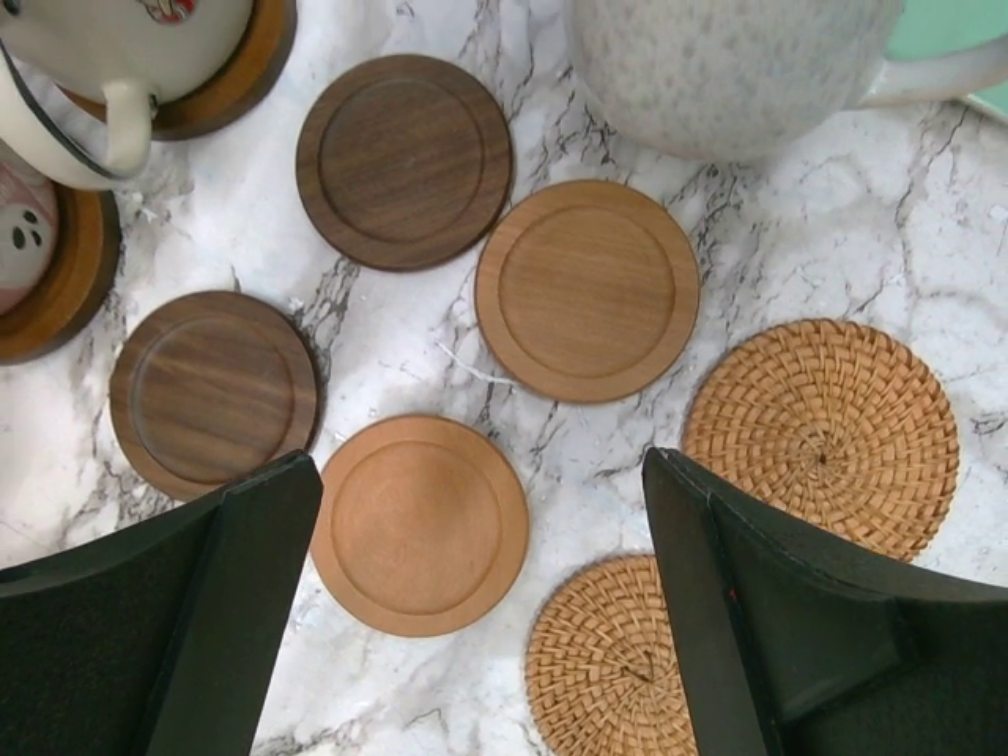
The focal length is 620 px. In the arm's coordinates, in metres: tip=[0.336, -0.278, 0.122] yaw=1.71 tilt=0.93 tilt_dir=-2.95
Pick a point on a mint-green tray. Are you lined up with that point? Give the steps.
Mint-green tray: at (936, 27)
Going straight down, the gripper lands at: (506, 446)
Error right in the image ≈ 0.173 m
Error up in the image ≈ 0.167 m
Image right, in the arm's axes = (cos(yaw), sin(yaw)) = (cos(1.71), sin(1.71)) = (-0.139, 0.990)
Image up, in the arm's axes = (-sin(yaw), cos(yaw)) = (-0.990, -0.139)
Move = error right × image right + error up × image up = 0.173 × (-0.139, 0.990) + 0.167 × (-0.990, -0.139) = (-0.189, 0.148) m
Target = tip + move = (0.336, -0.278) + (-0.189, 0.148) = (0.147, -0.130) m
Distance to move = √((-0.189)² + 0.148²) = 0.240 m
Lined up (within 0.02 m)? 0.240 ≥ 0.02, so no
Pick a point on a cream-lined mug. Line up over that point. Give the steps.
Cream-lined mug: at (131, 55)
Going straight down, the gripper lands at: (506, 446)
Error right in the image ≈ -0.131 m
Error up in the image ≈ 0.141 m
Image right, in the arm's axes = (cos(yaw), sin(yaw)) = (cos(1.71), sin(1.71)) = (-0.139, 0.990)
Image up, in the arm's axes = (-sin(yaw), cos(yaw)) = (-0.990, -0.139)
Move = error right × image right + error up × image up = -0.131 × (-0.139, 0.990) + 0.141 × (-0.990, -0.139) = (-0.121, -0.149) m
Target = tip + move = (0.336, -0.278) + (-0.121, -0.149) = (0.215, -0.427) m
Distance to move = √((-0.121)² + (-0.149)²) = 0.192 m
Already lined up (within 0.02 m)? 0.192 ≥ 0.02, so no
